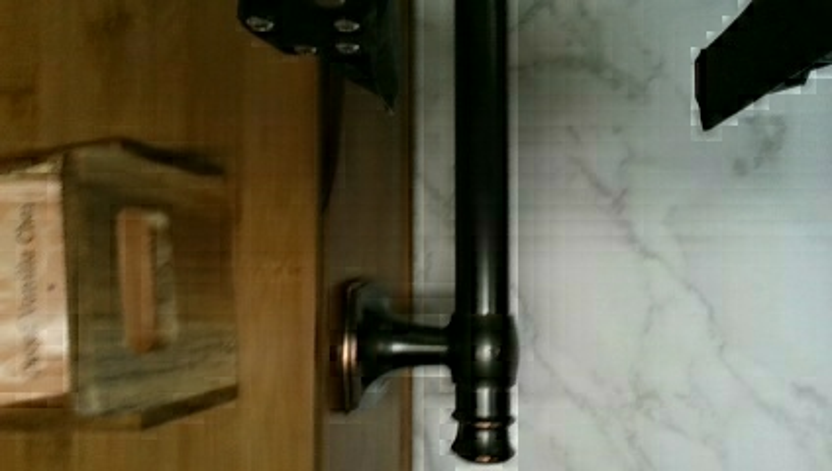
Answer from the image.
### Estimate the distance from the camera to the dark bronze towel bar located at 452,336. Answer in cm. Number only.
23.0

